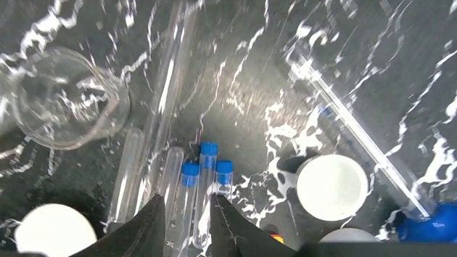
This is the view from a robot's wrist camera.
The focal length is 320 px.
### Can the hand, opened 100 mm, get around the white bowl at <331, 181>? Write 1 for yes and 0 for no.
1

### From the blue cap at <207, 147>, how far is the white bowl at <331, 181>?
90 mm

